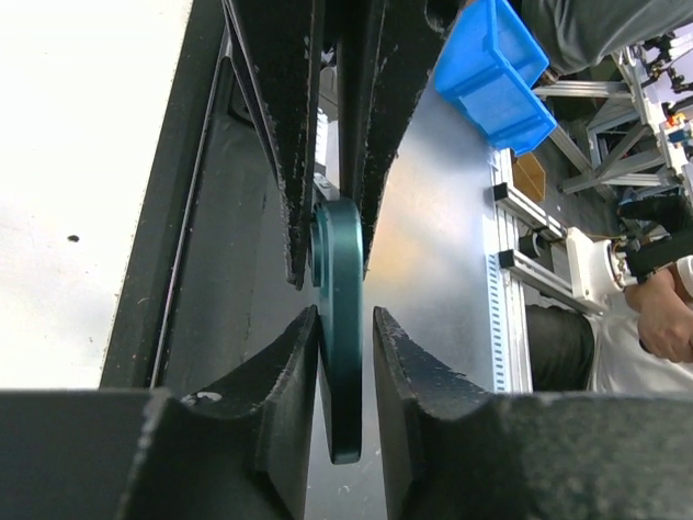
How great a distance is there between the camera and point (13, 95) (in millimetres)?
279

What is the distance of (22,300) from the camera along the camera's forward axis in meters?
0.26

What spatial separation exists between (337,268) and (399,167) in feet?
1.59

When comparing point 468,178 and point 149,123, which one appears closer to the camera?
point 149,123

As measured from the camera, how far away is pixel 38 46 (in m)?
0.30

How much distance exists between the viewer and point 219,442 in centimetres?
4.6

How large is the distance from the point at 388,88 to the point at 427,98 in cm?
61.2

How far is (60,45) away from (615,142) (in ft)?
14.15

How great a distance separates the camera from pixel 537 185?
9.031ft

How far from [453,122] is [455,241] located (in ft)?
0.71

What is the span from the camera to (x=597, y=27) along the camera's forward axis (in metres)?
1.18

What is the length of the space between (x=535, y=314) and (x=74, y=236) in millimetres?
772

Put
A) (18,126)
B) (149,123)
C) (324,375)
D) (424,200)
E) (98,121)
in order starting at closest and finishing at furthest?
1. (324,375)
2. (18,126)
3. (98,121)
4. (149,123)
5. (424,200)

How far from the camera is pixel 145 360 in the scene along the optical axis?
0.30 meters

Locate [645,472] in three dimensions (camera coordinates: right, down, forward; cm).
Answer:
(2.1, 1.5, 3.0)

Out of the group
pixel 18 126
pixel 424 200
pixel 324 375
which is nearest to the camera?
pixel 324 375

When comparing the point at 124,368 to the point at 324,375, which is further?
the point at 124,368

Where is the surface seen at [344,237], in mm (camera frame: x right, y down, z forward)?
(0, -5, 100)

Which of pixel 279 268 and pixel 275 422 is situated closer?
pixel 275 422

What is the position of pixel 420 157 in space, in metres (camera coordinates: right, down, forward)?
(0.104, -0.144, 0.608)

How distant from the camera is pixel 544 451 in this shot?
0.03 metres

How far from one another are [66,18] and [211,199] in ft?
0.53

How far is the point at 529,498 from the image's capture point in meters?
0.03
